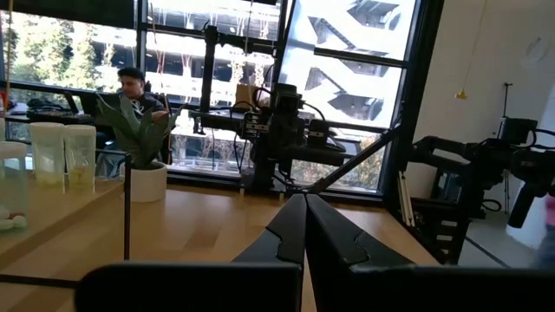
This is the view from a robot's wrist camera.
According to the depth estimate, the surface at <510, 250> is 2.69 metres from the camera.
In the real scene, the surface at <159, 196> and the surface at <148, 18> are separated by 3.27 metres, point to point.
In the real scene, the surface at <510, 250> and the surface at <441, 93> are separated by 1.66 metres, point to point.
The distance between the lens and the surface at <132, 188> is 0.62 metres.
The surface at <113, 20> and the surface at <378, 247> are 3.84 metres apart.
